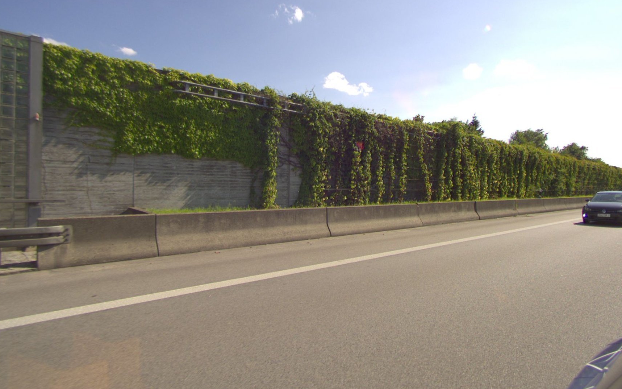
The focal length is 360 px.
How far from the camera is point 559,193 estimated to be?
3118 cm

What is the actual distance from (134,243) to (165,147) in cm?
311

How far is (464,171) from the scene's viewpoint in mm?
19754

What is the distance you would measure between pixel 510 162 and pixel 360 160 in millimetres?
14579

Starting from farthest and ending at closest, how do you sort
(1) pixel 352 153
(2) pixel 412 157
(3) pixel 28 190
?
(2) pixel 412 157 > (1) pixel 352 153 > (3) pixel 28 190

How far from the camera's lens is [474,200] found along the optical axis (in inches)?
680

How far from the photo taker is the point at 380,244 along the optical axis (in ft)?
31.0

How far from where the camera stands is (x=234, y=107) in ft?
35.5

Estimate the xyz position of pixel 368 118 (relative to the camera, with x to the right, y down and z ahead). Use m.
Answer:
(2.24, -2.88, 14.06)

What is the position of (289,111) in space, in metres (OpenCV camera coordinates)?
(-0.72, -2.71, 12.19)

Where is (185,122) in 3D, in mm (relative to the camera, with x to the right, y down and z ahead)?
(-3436, -1891, 9802)

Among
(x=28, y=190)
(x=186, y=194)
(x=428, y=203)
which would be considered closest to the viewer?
(x=28, y=190)

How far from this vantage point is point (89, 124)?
8.38m

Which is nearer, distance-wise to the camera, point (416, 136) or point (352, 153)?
point (352, 153)

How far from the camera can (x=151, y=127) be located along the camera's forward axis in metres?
9.24

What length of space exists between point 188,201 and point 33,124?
391cm

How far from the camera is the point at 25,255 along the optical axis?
677 cm

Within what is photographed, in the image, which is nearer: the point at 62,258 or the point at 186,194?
the point at 62,258

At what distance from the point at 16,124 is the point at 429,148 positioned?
1547 cm

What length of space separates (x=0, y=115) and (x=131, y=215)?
305 centimetres

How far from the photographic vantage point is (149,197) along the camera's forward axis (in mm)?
9413

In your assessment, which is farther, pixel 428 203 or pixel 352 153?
pixel 428 203

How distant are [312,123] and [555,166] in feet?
87.0
